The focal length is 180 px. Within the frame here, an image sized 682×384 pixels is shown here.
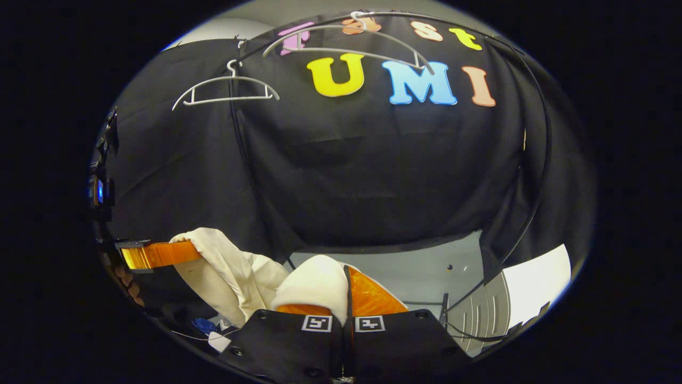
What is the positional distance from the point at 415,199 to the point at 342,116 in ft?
2.295

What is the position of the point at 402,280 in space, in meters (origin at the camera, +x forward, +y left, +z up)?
(1.029, -0.433, -0.680)

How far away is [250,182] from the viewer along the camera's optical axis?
1025 mm

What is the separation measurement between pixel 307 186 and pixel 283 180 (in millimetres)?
161

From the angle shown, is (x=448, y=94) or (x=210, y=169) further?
(x=210, y=169)

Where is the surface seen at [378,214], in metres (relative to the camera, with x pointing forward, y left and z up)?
(1.123, -0.246, -0.137)

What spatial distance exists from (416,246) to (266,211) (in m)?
1.194

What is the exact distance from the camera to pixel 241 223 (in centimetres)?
109.7

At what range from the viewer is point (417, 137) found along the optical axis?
2.543 ft

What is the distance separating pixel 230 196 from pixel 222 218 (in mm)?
207

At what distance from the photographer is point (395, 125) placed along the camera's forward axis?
764 mm

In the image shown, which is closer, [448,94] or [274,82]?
[448,94]

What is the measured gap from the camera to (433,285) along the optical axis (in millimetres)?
904

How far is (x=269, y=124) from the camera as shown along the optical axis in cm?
85.1

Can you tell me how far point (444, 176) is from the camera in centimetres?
87.2

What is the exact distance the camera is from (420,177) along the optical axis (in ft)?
2.981

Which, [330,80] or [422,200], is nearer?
[330,80]
